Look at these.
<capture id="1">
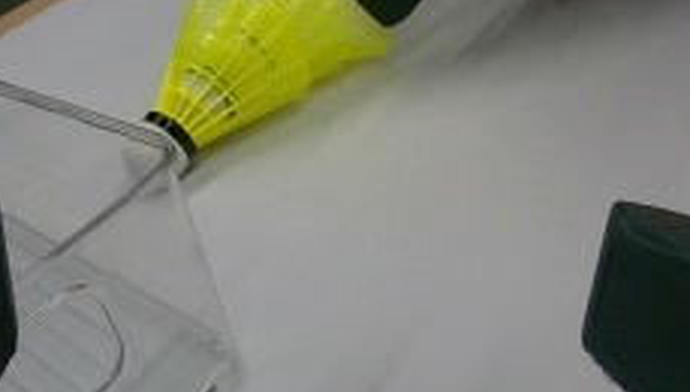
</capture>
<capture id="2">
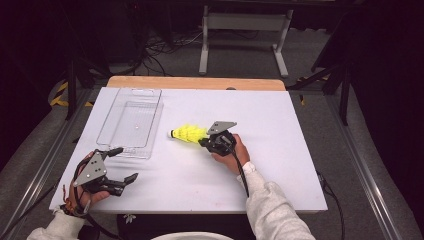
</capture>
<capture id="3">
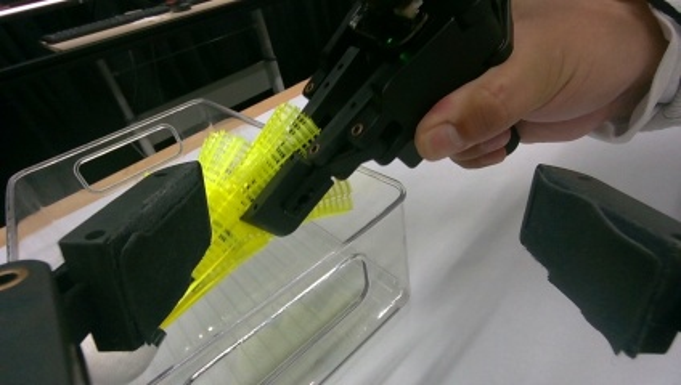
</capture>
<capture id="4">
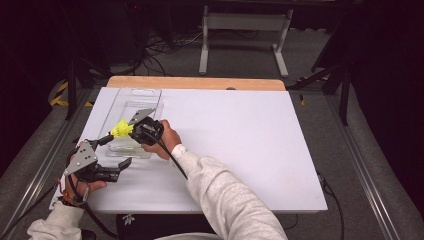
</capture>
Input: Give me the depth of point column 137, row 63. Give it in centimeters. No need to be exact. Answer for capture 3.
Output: 153
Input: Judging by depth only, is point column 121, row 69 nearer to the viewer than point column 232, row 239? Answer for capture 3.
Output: Nope.
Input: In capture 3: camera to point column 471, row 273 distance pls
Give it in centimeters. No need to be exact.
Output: 21
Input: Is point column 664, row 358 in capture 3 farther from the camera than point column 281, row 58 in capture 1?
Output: Nope.
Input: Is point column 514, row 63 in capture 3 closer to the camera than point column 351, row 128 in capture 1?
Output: Yep.
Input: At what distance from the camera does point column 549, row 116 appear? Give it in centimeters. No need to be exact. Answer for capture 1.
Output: 28
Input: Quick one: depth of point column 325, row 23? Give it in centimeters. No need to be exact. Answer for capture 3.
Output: 196
